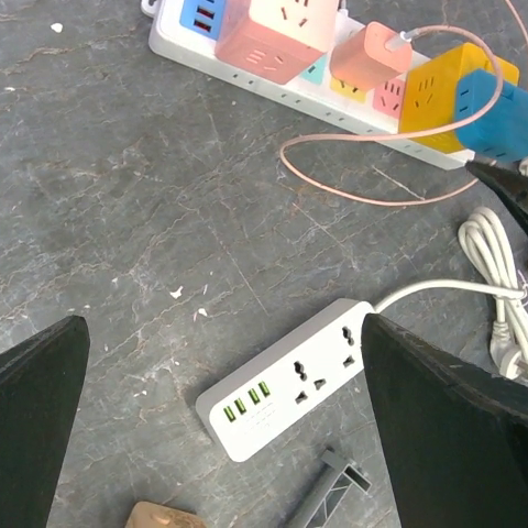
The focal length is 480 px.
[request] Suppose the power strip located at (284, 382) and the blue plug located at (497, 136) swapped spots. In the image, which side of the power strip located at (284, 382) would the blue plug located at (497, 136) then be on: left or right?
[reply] left
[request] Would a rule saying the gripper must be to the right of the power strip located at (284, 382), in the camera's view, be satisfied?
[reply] no
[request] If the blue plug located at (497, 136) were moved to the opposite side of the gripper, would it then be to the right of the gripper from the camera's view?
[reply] no
